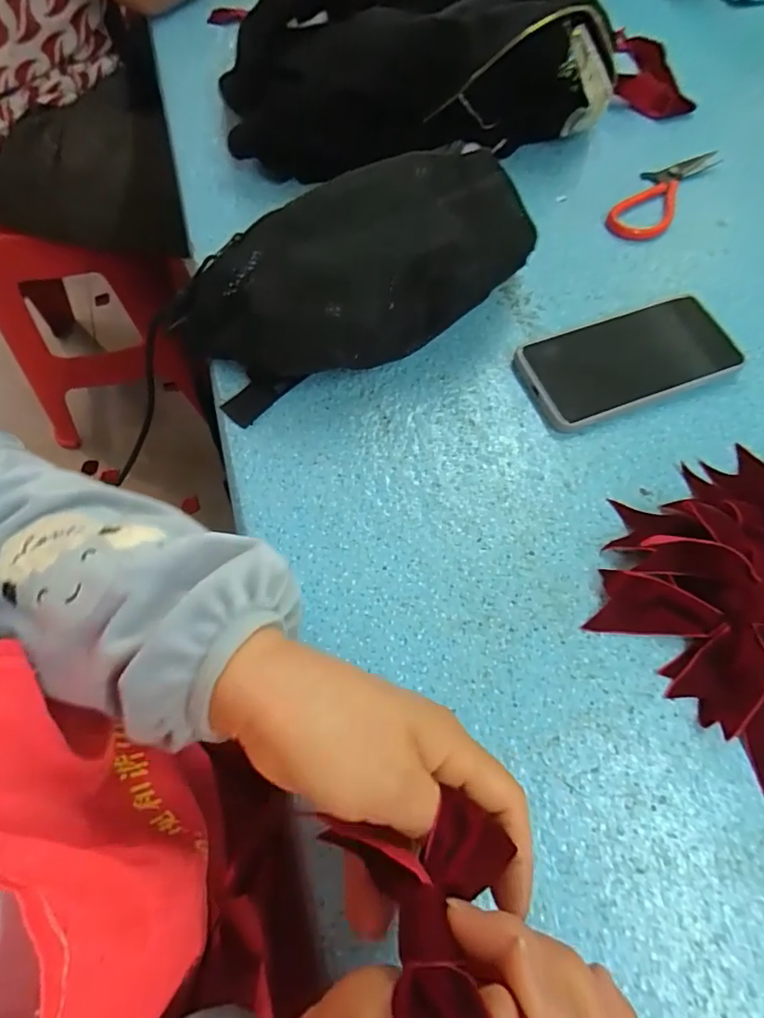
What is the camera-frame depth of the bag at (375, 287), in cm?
37.1
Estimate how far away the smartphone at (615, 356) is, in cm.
40.1
